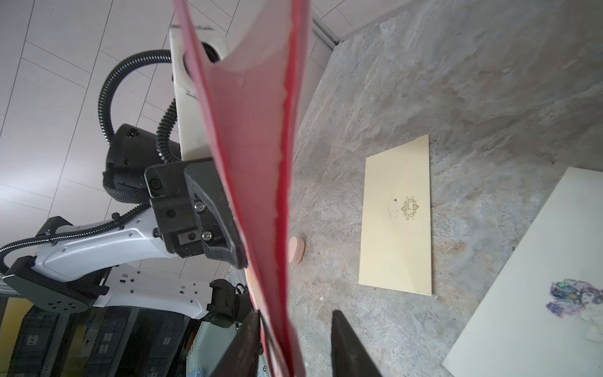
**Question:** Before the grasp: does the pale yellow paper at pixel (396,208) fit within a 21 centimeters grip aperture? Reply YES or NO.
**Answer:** YES

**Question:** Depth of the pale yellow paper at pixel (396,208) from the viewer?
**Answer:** 328 millimeters

